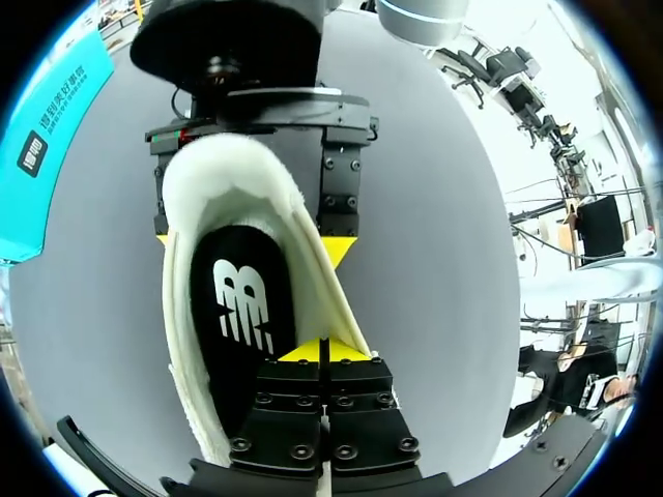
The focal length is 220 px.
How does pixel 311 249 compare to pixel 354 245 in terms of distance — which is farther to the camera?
pixel 354 245

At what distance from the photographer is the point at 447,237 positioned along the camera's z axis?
210 mm

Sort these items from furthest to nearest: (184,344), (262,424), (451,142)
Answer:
(451,142) > (184,344) > (262,424)

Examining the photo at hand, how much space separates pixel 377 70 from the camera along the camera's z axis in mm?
243

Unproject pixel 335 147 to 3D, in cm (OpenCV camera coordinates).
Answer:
(0.4, -5.5, 10.4)

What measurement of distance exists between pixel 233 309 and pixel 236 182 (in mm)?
70

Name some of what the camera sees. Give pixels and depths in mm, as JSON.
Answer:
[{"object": "black insole", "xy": [240, 311], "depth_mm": 110}]

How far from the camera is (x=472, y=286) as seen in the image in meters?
0.210

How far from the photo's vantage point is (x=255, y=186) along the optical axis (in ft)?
0.243

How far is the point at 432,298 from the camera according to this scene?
0.636 feet

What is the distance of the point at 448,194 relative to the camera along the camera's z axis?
0.222 m

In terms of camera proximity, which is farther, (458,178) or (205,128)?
(458,178)

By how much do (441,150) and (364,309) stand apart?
0.223 metres

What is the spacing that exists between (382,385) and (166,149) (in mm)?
161

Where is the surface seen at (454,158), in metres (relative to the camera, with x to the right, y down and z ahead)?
(0.169, -0.128, 0.238)

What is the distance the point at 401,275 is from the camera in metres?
0.190

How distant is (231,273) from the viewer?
109 mm

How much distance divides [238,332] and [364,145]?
0.395ft
